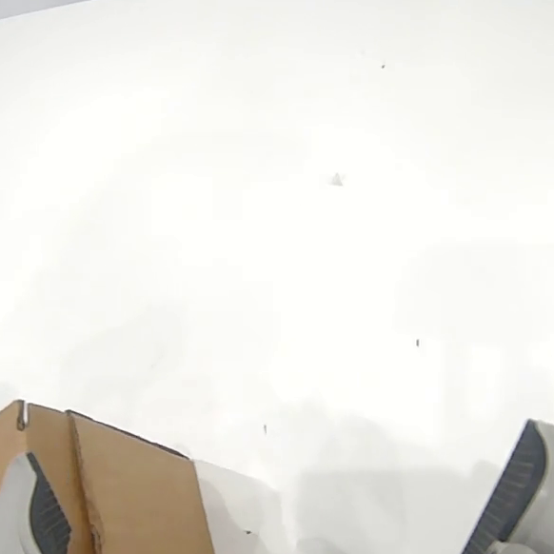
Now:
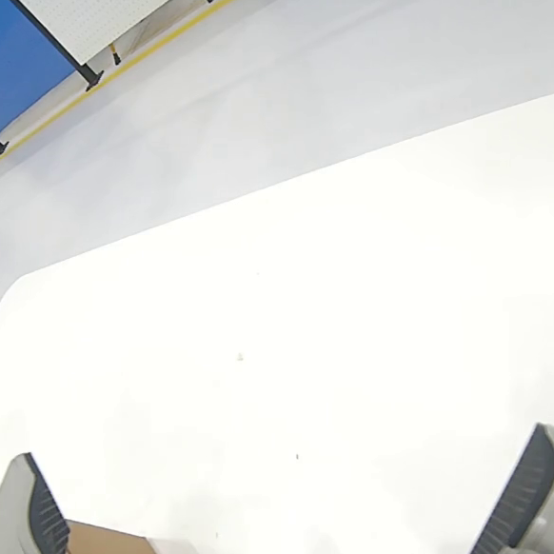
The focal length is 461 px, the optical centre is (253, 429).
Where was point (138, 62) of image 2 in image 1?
out of view
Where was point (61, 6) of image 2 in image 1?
out of view
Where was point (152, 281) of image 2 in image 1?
[205, 42]
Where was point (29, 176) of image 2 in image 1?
out of view
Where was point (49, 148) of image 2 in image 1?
out of view
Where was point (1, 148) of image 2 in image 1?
out of view
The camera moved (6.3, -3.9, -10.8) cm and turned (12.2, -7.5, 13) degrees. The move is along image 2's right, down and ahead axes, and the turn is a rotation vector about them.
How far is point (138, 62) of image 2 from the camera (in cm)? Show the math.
In image 1: out of view, so can't triangulate
Depth ≈ 281.7 cm
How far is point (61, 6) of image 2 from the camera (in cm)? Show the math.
In image 1: out of view, so can't triangulate
Depth ≈ 278.7 cm
